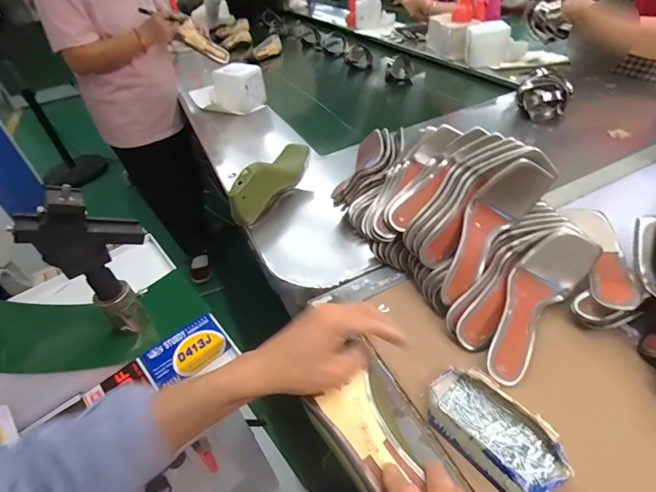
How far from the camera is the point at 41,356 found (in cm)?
54.2

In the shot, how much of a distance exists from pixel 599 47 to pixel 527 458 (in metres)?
1.238

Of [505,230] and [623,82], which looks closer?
[505,230]

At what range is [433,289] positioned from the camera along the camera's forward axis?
0.497 m

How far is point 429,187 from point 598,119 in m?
0.973

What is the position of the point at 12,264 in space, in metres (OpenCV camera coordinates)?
(-0.960, 0.057, 1.098)

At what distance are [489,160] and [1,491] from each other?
618 mm

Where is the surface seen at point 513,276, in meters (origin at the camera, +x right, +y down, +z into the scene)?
(0.251, 0.040, 0.483)

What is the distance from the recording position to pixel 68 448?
280mm

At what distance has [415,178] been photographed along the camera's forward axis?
591mm

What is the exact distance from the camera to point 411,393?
0.423 m

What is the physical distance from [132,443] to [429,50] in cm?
163.1

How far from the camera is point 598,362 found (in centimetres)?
43.3

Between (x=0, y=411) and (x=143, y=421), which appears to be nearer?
(x=143, y=421)

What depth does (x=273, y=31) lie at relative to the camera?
177.8 cm

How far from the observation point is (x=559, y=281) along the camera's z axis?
0.486 metres

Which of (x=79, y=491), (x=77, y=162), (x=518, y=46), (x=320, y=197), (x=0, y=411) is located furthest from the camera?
(x=77, y=162)

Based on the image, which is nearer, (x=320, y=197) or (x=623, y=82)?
(x=320, y=197)

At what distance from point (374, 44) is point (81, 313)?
1666 mm

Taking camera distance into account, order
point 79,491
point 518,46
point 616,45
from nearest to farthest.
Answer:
point 79,491 < point 616,45 < point 518,46

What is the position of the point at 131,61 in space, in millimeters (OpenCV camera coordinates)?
(-575, -543, 1053)

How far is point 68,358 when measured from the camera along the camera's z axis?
1.860ft

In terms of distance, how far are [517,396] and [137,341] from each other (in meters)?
0.579
